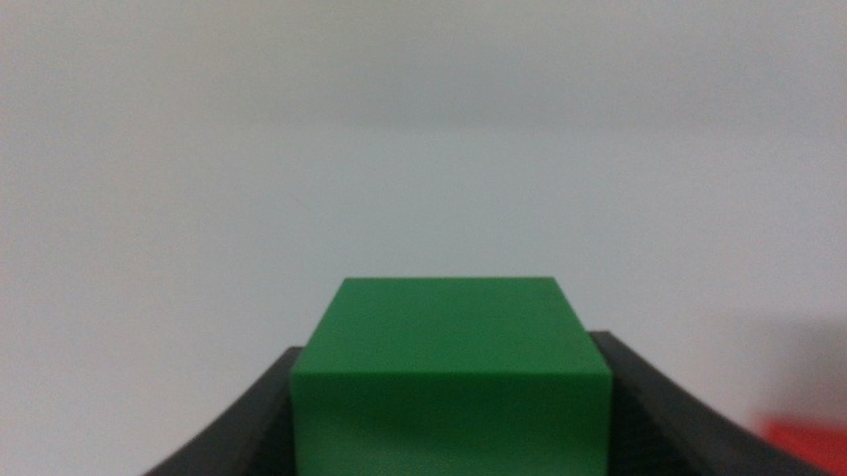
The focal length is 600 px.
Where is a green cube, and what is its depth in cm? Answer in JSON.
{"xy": [451, 376], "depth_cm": 9.5}
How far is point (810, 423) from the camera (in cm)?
25.0
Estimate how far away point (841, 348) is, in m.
0.246
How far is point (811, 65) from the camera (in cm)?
23.4
